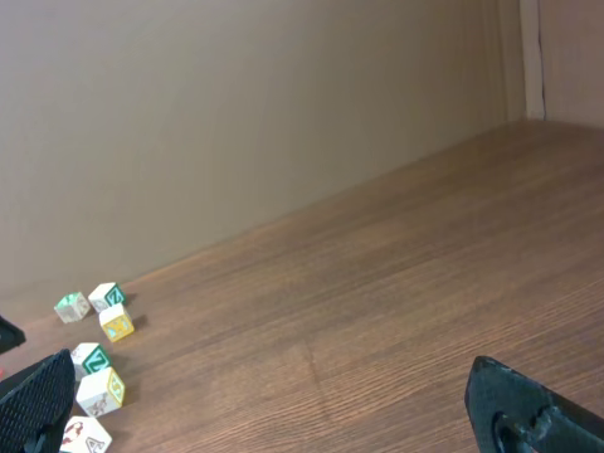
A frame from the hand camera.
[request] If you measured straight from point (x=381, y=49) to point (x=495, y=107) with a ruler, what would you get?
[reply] 21.6 cm.
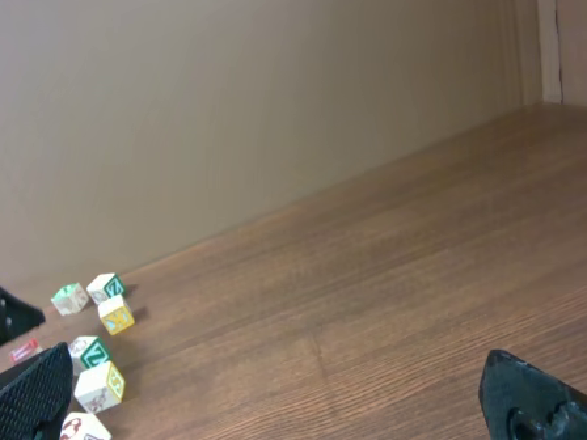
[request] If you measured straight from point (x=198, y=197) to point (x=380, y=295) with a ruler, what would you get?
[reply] 32.4 cm.
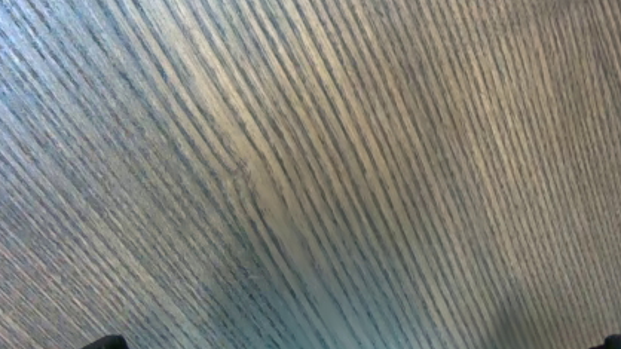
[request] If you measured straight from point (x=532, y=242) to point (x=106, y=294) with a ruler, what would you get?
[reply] 11.0 cm.
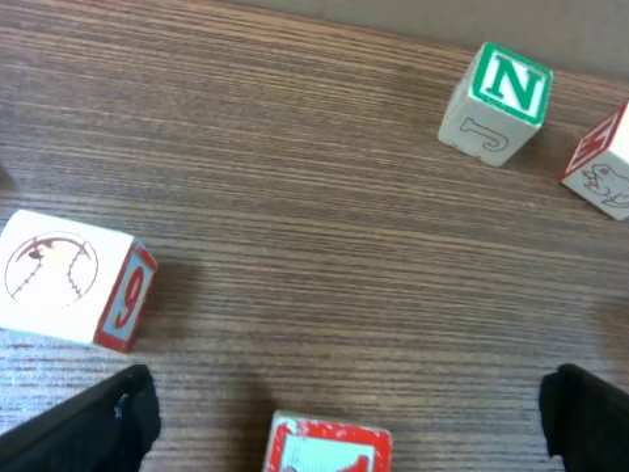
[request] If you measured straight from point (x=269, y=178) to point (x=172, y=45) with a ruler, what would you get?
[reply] 7.1 cm.
